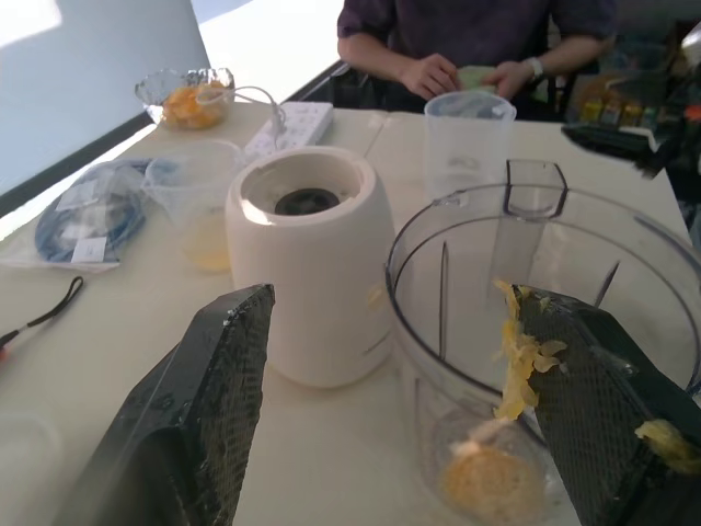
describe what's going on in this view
A robot's or hand-held gripper's two dark textured jaws are over a table, with wet yellow-orange pulp stuck to the right one. Between and beyond them are a white rounded appliance base, a big clear jug with some pulp in it, clear plastic cups and a glass bowl of orange pieces. Someone in a dark purple shirt is at the far side of the table.

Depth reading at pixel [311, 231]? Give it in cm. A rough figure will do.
26 centimeters

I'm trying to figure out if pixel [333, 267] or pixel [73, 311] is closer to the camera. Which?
Pixel [333, 267]

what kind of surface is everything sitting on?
It's all on a smooth, light cream-coloured tabletop.

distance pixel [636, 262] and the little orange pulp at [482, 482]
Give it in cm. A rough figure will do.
16 centimeters

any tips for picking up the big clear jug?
Clean the jaws first, then grip gently and keep it upright.

